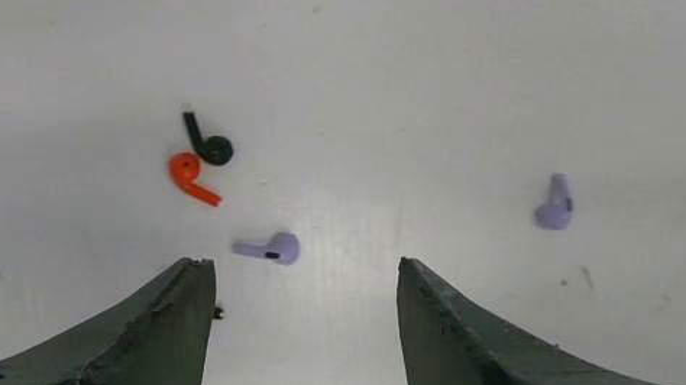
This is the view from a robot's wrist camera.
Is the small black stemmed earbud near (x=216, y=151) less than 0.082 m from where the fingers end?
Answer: Nope
